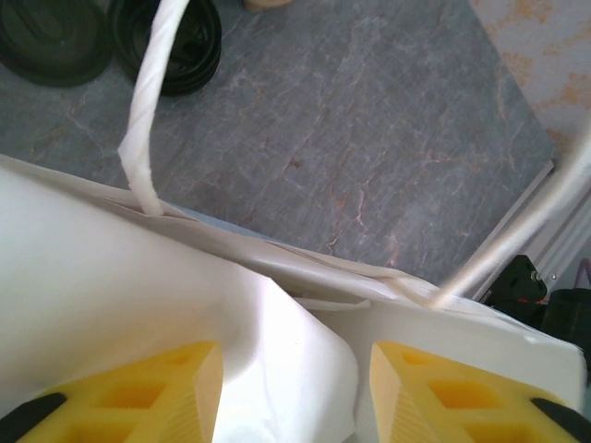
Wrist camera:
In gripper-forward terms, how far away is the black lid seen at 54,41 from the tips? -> 24.9 cm
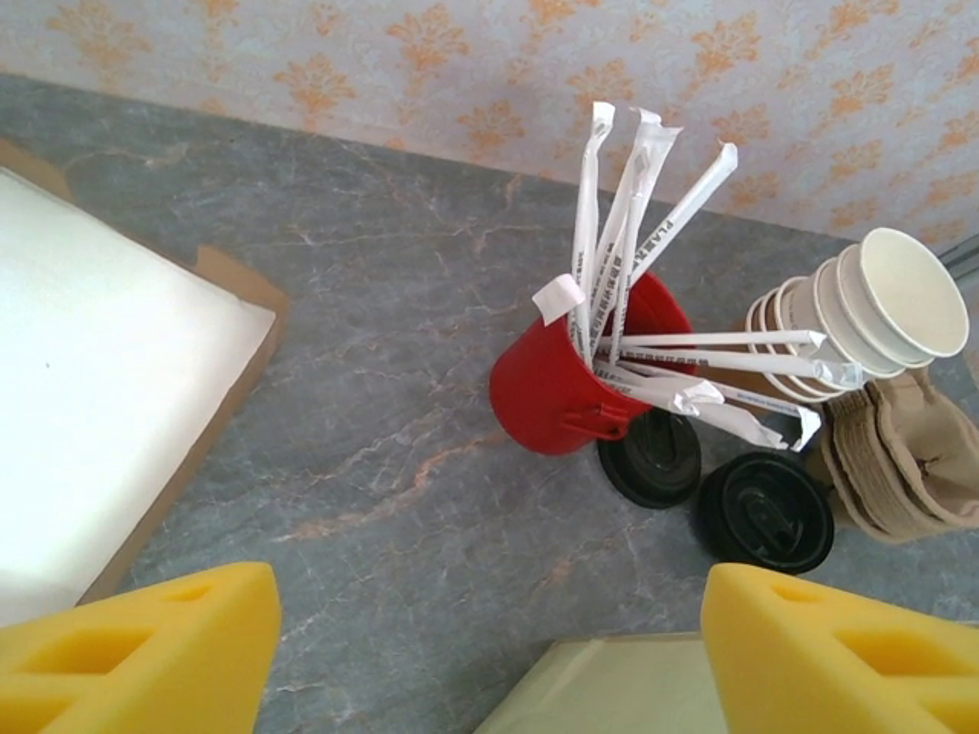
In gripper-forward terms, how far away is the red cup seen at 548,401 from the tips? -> 26.2 cm
